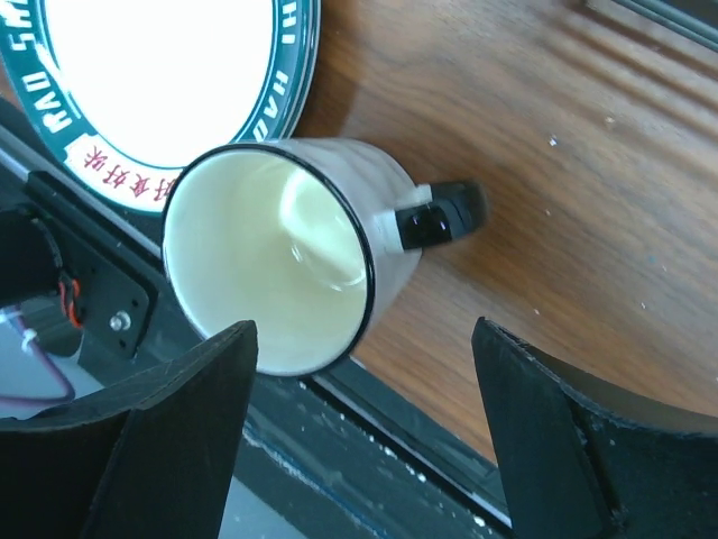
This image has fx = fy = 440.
> Rotate the picture 90 degrees clockwise. Does the dark handle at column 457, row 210 end up above or below the mug?
below
> If the arm drove the camera straight at either of the dark handle or the mug at the same speed, which would leave less time to stop before impact?
the dark handle
> If the dark handle were pushed directly away from the mug, would it move to the right or left in the image?
right
> Is it false that the dark handle is closer to the camera than the mug?
no
